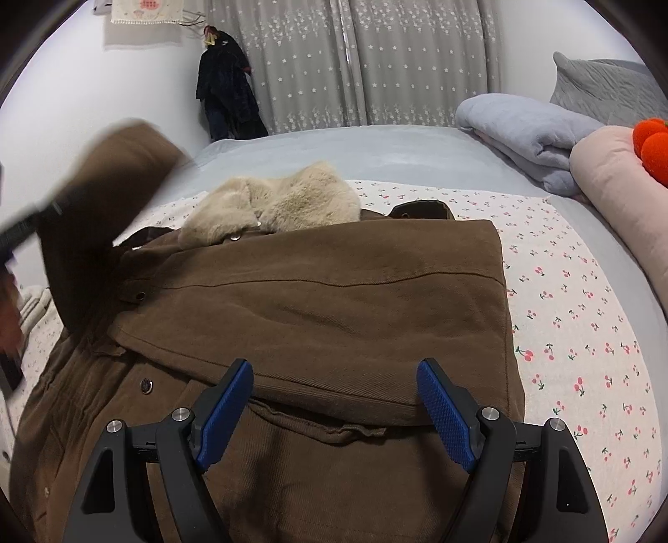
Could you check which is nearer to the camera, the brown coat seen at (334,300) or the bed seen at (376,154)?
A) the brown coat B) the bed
A
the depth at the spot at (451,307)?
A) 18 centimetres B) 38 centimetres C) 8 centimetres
A
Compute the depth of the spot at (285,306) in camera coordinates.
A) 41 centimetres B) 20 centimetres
B
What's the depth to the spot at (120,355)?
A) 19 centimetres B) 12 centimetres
A
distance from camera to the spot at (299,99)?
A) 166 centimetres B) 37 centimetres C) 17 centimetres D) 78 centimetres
A
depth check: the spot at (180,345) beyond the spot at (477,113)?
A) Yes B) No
B
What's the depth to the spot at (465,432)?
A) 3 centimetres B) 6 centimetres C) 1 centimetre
B
